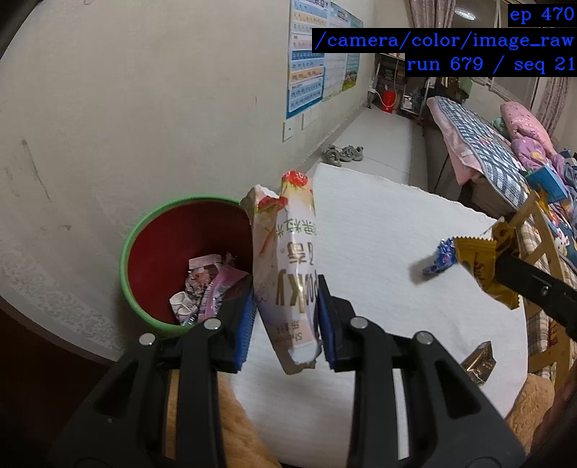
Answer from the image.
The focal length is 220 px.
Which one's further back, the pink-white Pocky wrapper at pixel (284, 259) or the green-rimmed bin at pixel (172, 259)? green-rimmed bin
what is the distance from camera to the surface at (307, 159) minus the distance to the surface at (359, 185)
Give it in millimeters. 741
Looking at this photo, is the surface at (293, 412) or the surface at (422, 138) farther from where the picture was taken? surface at (422, 138)
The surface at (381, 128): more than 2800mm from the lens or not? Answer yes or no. No.
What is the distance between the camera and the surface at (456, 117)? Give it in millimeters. 959
